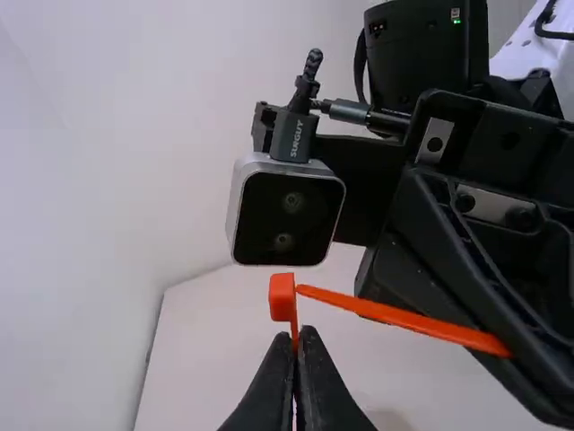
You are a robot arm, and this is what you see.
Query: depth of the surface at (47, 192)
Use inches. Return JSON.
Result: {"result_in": 24.9}
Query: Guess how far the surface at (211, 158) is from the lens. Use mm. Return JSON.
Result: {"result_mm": 836}
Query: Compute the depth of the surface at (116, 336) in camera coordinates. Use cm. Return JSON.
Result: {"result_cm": 66.9}
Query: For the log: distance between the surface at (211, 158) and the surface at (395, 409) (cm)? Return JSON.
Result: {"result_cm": 63.8}
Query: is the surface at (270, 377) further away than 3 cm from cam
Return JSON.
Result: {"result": true}
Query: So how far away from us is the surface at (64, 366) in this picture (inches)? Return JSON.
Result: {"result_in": 20.2}
